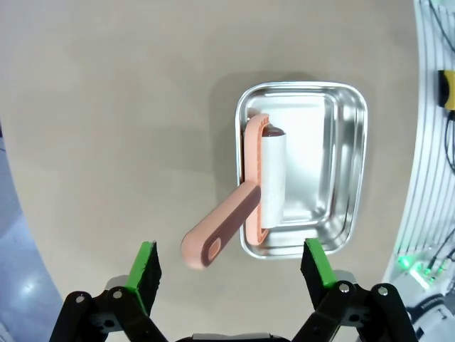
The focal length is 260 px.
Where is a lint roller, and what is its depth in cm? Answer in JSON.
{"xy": [254, 203], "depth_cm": 22.7}
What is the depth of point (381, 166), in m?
0.293
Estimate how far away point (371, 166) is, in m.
0.294
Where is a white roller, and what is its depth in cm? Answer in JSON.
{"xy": [274, 145], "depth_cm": 24.2}
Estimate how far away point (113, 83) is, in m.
0.264
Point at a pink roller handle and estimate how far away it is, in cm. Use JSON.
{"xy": [204, 241], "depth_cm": 15.2}
